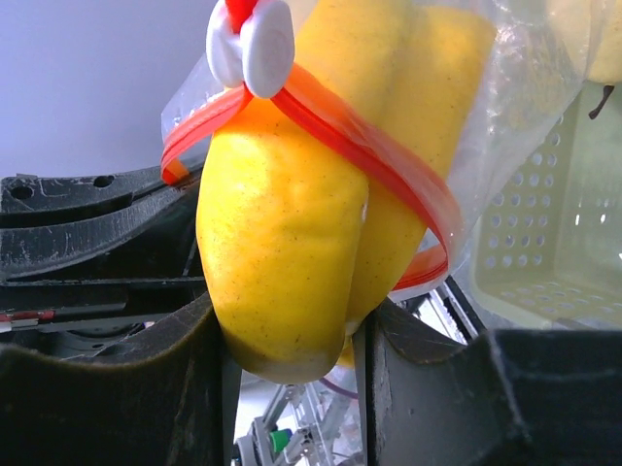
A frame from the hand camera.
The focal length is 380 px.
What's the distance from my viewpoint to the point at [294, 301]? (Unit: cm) 8.8 cm
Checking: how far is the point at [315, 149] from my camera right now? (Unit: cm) 8.1 cm
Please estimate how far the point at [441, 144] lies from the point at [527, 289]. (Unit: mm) 214 mm
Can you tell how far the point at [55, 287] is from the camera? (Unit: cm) 16.3 cm
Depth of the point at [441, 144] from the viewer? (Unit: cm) 9.0 cm
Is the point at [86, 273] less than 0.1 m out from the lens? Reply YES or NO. NO
